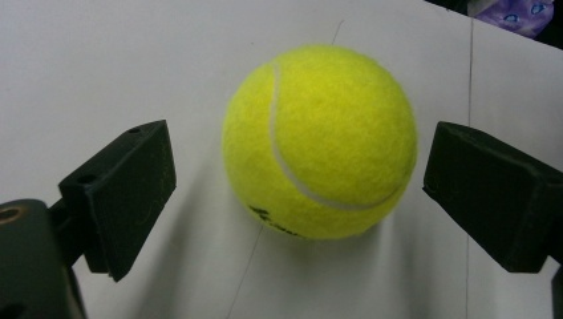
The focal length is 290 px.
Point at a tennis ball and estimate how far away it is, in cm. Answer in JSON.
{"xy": [319, 129], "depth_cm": 7.4}
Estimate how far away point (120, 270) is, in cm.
6.3
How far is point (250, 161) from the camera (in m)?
0.08
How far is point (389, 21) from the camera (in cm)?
20.9
